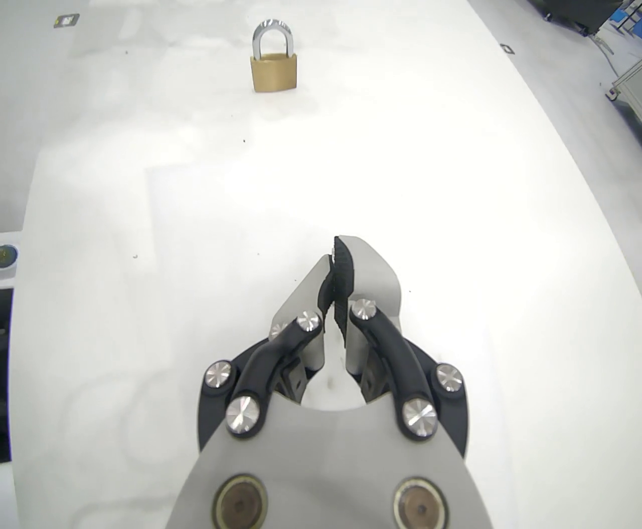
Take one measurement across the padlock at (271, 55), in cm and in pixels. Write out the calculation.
Real span ≈ 4.3 cm
Edges: (252, 55), (296, 55)
Span in pixels = 296 − 252 = 44 px
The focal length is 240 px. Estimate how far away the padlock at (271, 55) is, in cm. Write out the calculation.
Depth = focal length × real span ÷ span in pixels = 240 × 4.3 ÷ 44 = 23.5 cm
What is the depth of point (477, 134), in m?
0.279
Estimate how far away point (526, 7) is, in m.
2.335
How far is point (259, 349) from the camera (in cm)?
7.6
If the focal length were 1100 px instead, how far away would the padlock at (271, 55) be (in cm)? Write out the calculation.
Depth = focal length × real span ÷ span in pixels = 1100 × 4.3 ÷ 44 = 107.5 cm
